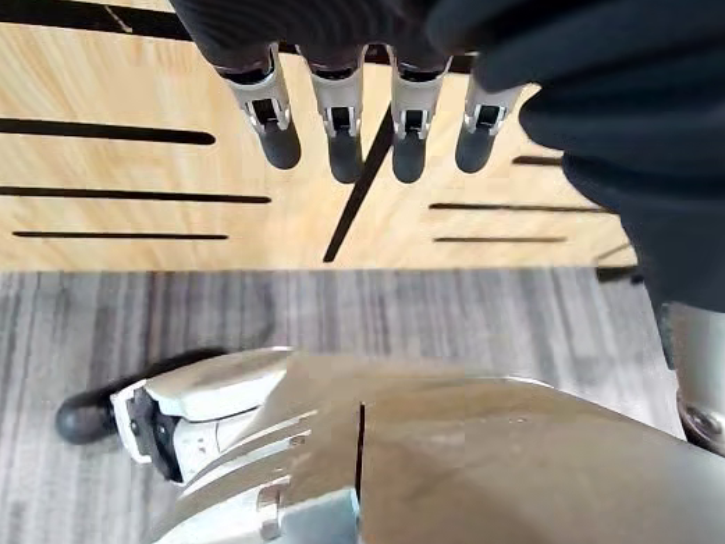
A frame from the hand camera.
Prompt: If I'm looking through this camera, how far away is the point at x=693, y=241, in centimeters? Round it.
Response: 6 cm.

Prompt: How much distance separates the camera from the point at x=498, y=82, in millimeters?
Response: 65 mm.

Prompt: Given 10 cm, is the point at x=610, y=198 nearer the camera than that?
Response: Yep.

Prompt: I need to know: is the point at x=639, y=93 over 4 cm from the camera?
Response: Yep.

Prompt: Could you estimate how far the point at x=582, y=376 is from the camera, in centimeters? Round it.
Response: 84 cm.

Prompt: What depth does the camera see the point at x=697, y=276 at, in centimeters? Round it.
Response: 7 cm.

